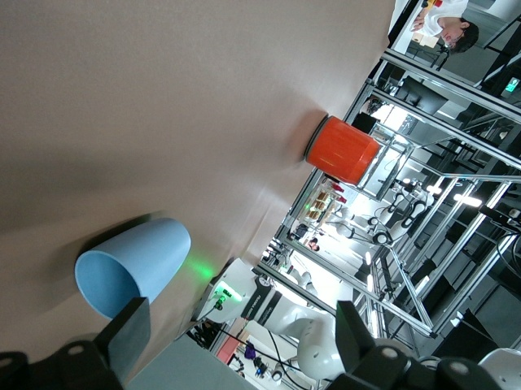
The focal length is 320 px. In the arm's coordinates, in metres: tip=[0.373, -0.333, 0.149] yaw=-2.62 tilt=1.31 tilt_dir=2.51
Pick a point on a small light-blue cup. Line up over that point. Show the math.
Small light-blue cup: pixel (134, 264)
Spot straight below the gripper: (31, 169)
Gap right in the picture ≈ -0.016 m (measured parallel to the ground, though from here the point appears right of the landing spot)
Gap up in the picture ≈ -0.106 m
Picture right, in the arm's axes = (cos(yaw), sin(yaw)) = (cos(-2.62), sin(-2.62)) = (-0.867, -0.498)
Picture up, in the arm's axes = (-sin(yaw), cos(yaw)) = (0.498, -0.867)
Move = gap right · picture right + gap up · picture up = -0.016 · (-0.867, -0.498) + (-0.106) · (0.498, -0.867) = (-0.039, 0.100) m
Target = tip + move = (0.373, -0.333) + (-0.039, 0.100) = (0.334, -0.233) m
Length of the move = √((-0.039)² + 0.100²) = 0.107 m
Already lined up (within 0.02 m)? 0.107 ≥ 0.02, so no
